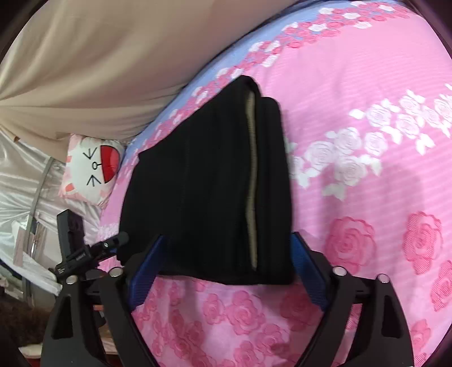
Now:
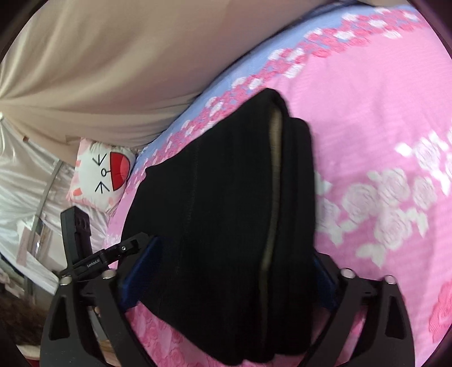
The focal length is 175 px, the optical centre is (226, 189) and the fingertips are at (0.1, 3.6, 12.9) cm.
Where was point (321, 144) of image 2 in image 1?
[288, 116]
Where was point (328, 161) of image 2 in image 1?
[294, 128]
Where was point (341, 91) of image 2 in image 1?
[308, 75]
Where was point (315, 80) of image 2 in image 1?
[288, 67]
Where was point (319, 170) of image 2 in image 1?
[287, 135]
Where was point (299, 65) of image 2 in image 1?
[275, 55]
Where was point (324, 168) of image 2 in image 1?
[291, 133]
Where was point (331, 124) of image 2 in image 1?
[297, 101]
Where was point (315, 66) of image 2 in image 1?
[288, 56]
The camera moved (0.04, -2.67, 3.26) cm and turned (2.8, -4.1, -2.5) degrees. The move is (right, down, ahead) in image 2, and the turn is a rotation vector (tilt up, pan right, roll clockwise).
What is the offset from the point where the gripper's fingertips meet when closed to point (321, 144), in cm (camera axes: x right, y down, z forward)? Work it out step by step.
In image 1: (288, 116)
Lens distortion: too large to triangulate
Estimated depth ~ 12.5 cm
Right of the camera ~ 7.8 cm
Down from the camera ~ -3.7 cm
Offset = (right, down, depth) - fingertips = (7.8, -3.7, 12.5) - (0.1, 3.6, 12.9) = (7.7, -7.3, -0.4) cm
Would closing now pinch that exact spot? no
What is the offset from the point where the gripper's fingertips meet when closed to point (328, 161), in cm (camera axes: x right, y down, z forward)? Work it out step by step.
In image 1: (294, 128)
Lens distortion: too large to triangulate
Estimated depth ~ 11.5 cm
Right of the camera ~ 7.8 cm
Down from the camera ~ -2.1 cm
Offset = (right, down, depth) - fingertips = (7.8, -2.1, 11.5) - (0.1, 3.6, 12.9) = (7.7, -5.7, -1.4) cm
Would closing now pinch that exact spot? no
